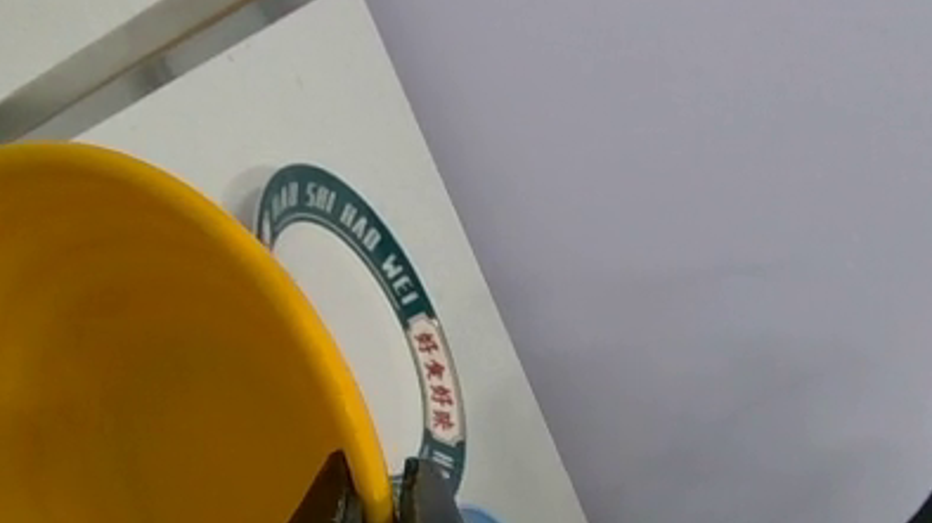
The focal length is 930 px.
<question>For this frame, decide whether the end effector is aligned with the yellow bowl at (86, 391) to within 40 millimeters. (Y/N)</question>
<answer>N.</answer>
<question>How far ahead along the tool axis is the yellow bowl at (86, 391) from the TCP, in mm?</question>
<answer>About 36 millimeters.</answer>
